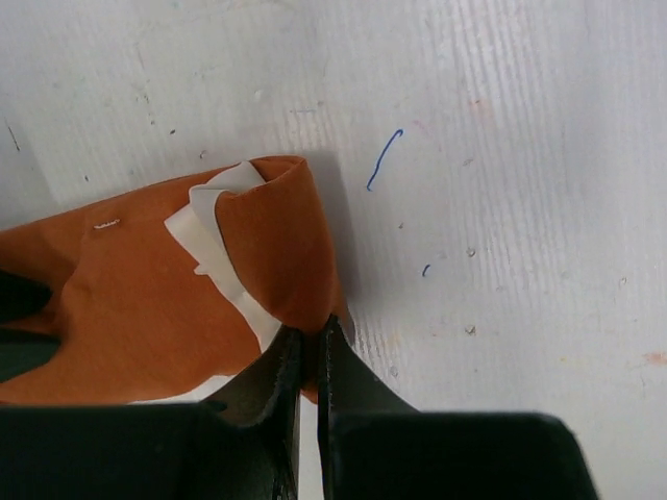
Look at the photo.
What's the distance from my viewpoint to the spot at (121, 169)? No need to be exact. 15cm.
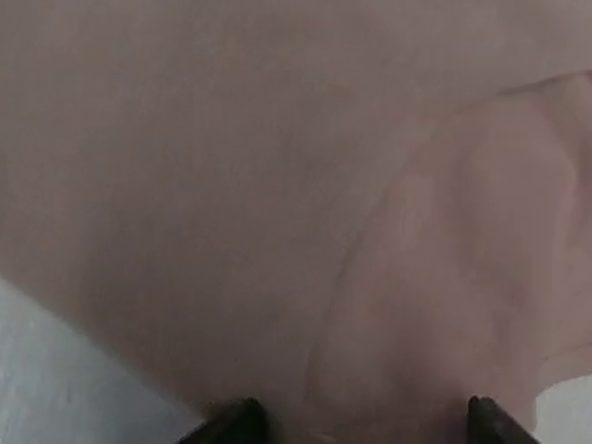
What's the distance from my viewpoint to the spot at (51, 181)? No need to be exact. 14cm.
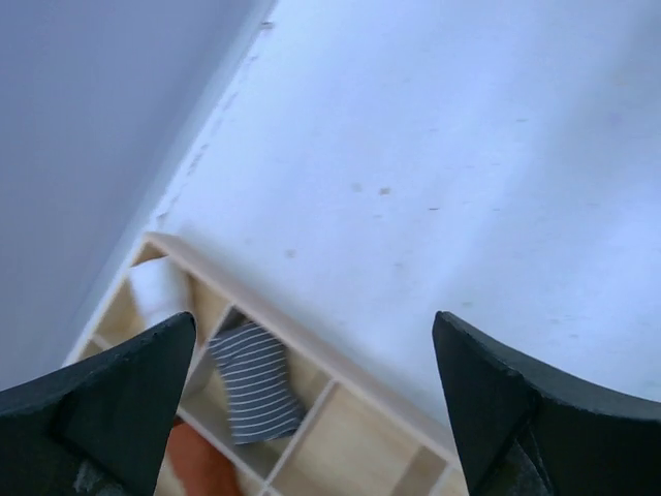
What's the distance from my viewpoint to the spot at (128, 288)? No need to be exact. 38cm.
